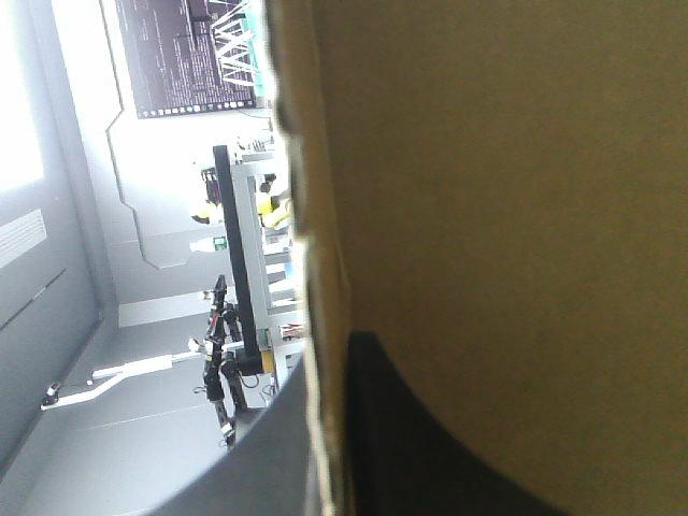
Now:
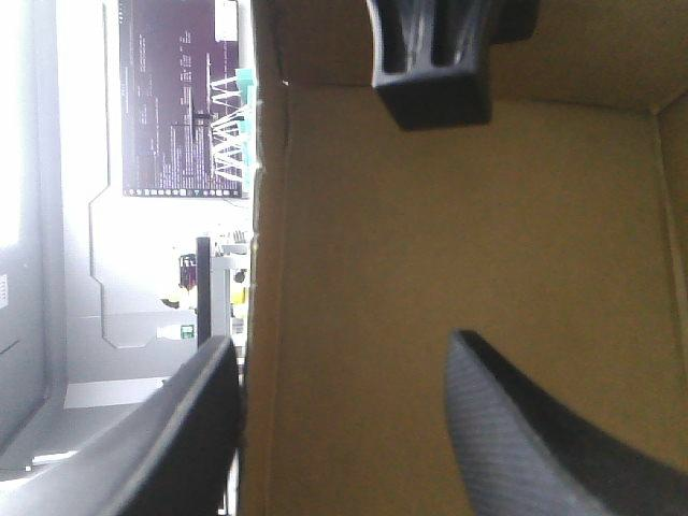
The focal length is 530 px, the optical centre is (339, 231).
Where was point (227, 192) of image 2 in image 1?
[241, 104]
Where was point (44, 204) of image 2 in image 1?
[62, 135]
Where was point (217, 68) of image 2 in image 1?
out of view
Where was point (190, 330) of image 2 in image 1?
[223, 241]
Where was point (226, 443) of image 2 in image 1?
on the gripper
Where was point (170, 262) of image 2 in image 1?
[194, 179]
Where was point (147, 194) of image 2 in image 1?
[162, 114]
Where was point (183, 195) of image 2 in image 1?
[197, 111]
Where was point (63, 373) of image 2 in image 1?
[113, 296]
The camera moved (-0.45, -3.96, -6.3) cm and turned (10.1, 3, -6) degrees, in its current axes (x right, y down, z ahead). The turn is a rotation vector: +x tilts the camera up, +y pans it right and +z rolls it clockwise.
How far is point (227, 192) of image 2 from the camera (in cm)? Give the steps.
Match in image 1: (241, 104)
Lens distortion: small
Without the rotation = (241, 104) rotated by (-10.1, -3, 6) degrees = (224, 188)
Parallax in y = 188 - 192 = -4 px, too small to triangulate
Depth ≈ 467.5 cm
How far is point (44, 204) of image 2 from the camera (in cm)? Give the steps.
Match in image 1: (62, 135)
Lens distortion: small
Without the rotation = (62, 135) rotated by (-10.1, -3, 6) degrees = (39, 198)
Parallax in y = 198 - 204 = -6 px, too small to triangulate
Depth ≈ 434.9 cm
